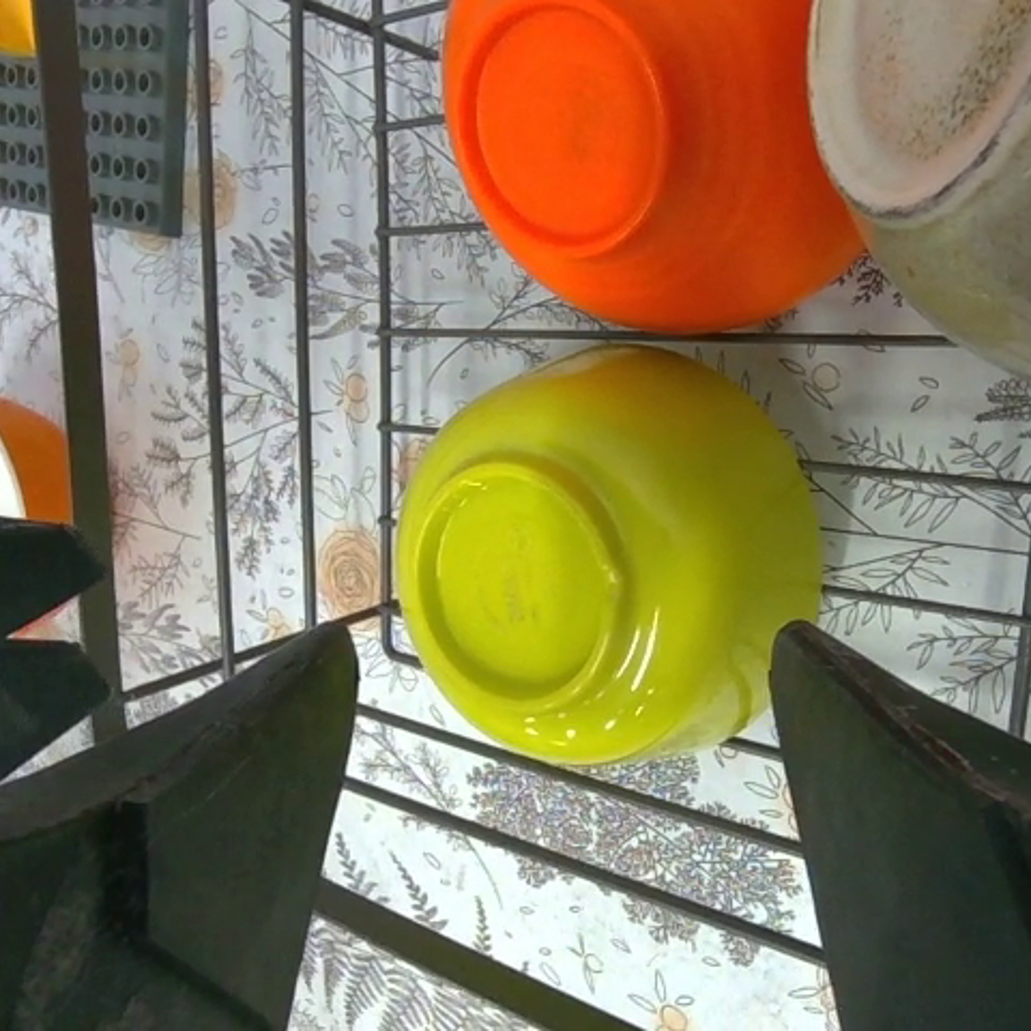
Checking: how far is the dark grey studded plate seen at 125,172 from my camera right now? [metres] 0.366 metres
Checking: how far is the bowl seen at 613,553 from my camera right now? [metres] 0.199 metres
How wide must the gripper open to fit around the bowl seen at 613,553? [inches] 4.0 inches
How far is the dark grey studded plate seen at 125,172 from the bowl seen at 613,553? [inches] 11.4 inches
